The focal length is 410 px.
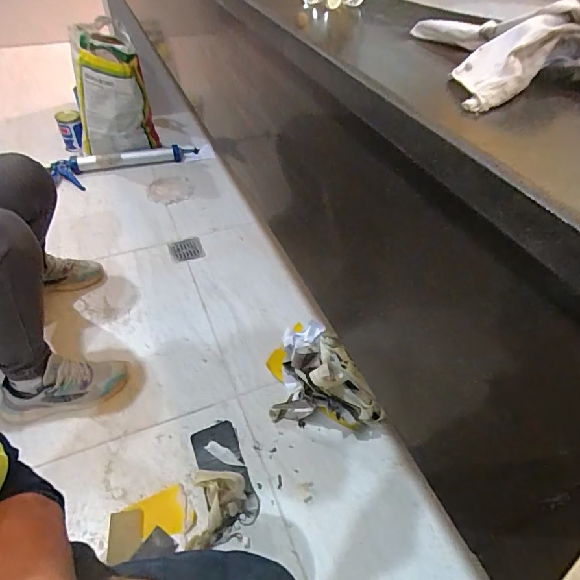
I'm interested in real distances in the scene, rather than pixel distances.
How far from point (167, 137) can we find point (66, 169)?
486 mm

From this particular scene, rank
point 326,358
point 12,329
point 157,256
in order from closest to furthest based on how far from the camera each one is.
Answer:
point 12,329 → point 326,358 → point 157,256

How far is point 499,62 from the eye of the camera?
0.659 feet

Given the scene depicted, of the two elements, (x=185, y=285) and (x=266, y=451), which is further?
(x=185, y=285)

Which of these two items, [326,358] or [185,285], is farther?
[185,285]

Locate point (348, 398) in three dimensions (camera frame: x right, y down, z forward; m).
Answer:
(0.122, 0.228, 0.882)

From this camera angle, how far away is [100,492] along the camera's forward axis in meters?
0.813

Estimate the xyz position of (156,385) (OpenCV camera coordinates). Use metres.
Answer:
(-0.320, 0.226, 0.981)

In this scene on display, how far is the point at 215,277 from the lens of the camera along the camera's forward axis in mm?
1227

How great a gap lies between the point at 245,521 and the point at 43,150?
5.308 feet

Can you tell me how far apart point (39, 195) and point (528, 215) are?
3.128ft

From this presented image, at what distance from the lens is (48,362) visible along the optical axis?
2.758ft

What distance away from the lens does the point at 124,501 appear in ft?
2.640

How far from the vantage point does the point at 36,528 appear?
28.7 centimetres

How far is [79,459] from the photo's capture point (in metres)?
0.856

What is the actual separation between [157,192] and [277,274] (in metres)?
0.602

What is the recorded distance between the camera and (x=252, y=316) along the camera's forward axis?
1158 mm

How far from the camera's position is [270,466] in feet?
2.878

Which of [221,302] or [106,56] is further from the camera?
[106,56]

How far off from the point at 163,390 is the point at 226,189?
2.708 feet

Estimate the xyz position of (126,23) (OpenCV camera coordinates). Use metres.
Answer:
(-0.574, -0.937, 1.414)

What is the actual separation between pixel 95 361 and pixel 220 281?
0.401 m

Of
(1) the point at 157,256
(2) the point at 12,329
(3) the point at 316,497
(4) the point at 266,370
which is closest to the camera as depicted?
(2) the point at 12,329
